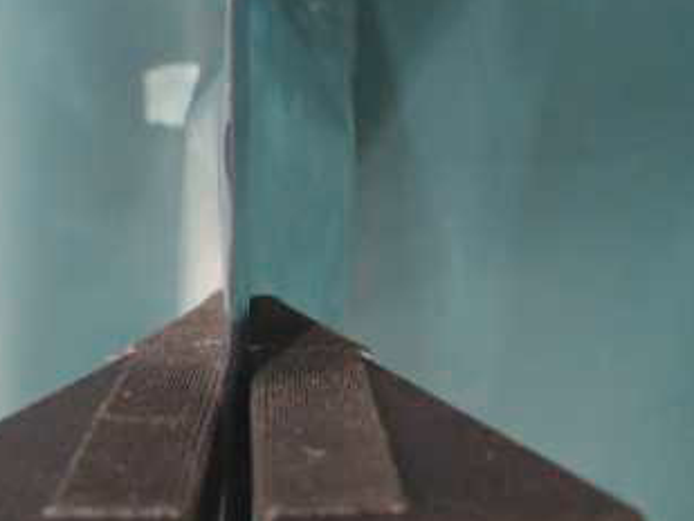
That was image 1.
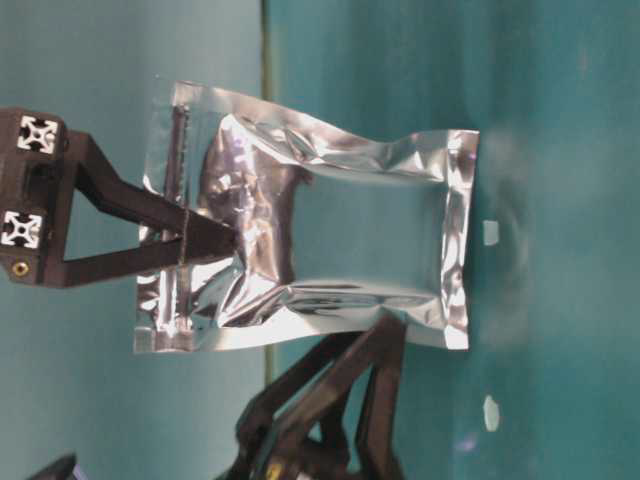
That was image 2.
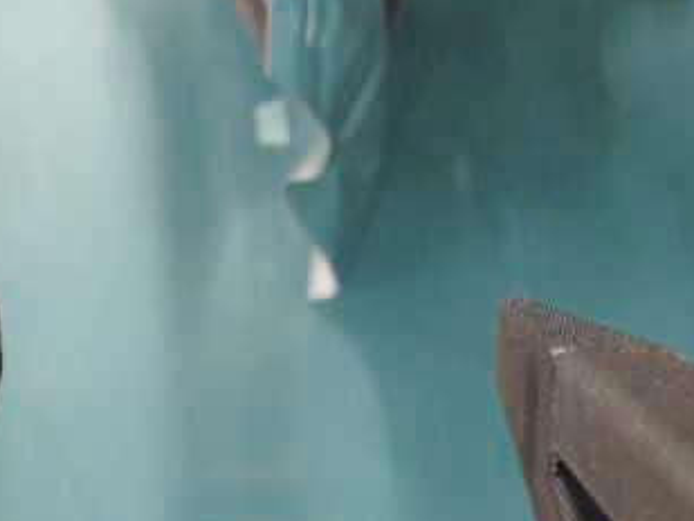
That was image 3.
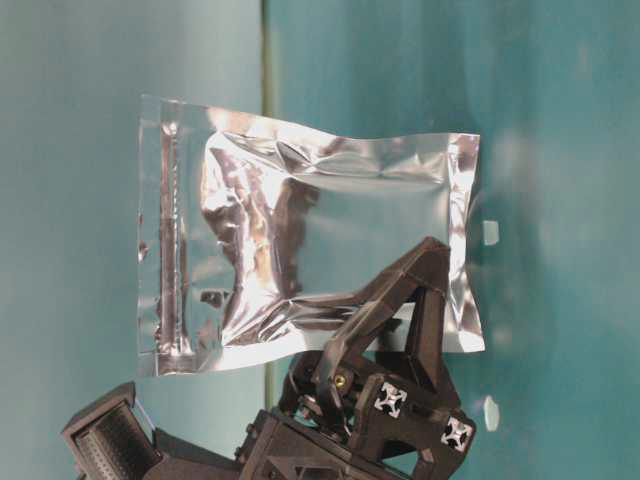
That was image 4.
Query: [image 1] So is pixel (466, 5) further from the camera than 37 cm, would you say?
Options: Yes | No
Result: No
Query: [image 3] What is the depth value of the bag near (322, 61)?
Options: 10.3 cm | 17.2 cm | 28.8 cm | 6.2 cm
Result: 28.8 cm
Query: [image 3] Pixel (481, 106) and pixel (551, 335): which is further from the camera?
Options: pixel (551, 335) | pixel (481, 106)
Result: pixel (481, 106)
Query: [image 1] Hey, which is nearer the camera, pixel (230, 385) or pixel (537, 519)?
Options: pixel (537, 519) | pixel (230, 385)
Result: pixel (537, 519)
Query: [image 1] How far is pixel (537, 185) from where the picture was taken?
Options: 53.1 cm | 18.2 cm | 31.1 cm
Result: 31.1 cm
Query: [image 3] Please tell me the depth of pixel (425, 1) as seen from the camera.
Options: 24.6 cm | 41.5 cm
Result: 41.5 cm
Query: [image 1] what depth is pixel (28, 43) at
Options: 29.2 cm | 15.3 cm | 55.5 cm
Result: 29.2 cm
